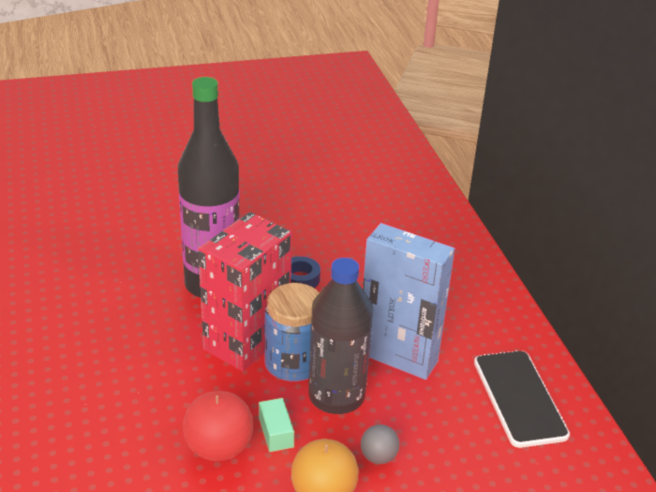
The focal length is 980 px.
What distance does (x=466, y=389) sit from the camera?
1.185 meters

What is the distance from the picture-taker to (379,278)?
114.3cm

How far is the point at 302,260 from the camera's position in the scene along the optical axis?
1.343m

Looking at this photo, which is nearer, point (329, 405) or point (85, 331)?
point (329, 405)

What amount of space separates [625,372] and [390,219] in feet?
1.698

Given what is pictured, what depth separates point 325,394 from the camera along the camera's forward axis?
3.701 ft

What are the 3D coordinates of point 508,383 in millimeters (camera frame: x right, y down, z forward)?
(219, 167, 1184)

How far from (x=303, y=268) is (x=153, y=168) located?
0.349 metres

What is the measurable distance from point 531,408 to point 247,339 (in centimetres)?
34.7

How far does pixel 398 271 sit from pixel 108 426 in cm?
37.6

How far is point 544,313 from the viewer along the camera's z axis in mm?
1920

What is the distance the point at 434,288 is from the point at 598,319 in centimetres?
70.7

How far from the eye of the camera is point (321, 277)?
1.345 meters

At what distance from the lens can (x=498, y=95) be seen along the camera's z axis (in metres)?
2.003

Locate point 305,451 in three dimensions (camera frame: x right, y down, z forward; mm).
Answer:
(-24, 214, 1021)

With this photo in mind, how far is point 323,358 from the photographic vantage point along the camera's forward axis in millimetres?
1097

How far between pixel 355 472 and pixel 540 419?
0.830 feet

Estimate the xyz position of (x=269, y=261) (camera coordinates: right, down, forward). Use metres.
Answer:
(-0.068, 0.019, 1.142)

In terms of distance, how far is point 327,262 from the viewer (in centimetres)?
137.3

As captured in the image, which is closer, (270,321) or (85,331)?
(270,321)
